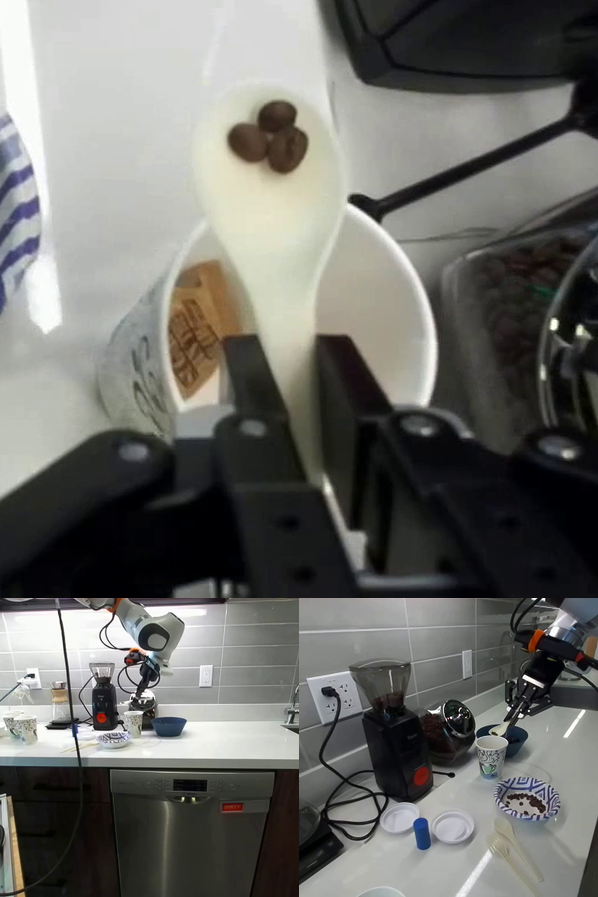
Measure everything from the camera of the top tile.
Looking from the camera, how much further away is the cup at (388,309) than pixel (384,418) in centimeters? Digits only. -> 13.2
What's the range from the camera to the spoon at (282,251) in centimeters? Digits only. -> 18.4
How far is pixel (75,433) away from the spoon at (282,251) in centimeters? Digits only. -> 17.3
I'd like to know how much farther pixel (531,65) is than the plate at (4,171) from where the camera is. Give it in centimeters. Digits only. -> 13.3
Please compare pixel (412,29) and pixel (489,113) and say which is nearer to the camera. -> pixel (412,29)
Where along the depth axis is pixel (75,433), counting from the camera in centimeters? Digits only. -> 32.2
depth from camera for pixel (442,251)
Give it in centimeters. Digits only. -> 41.2
